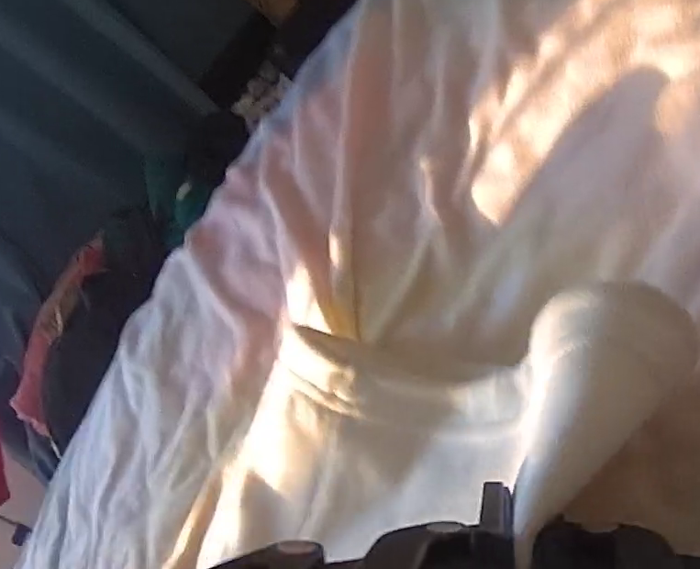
the surface at (126, 388) range from camera: 56.9 cm
real distance the surface at (330, 16) to the surface at (486, 141): 79.1 cm
the surface at (172, 529) depth estimate: 39.3 cm
the surface at (388, 214) z-depth: 38.2 cm
the surface at (330, 16) compared to the surface at (486, 141), nearer: the surface at (486, 141)
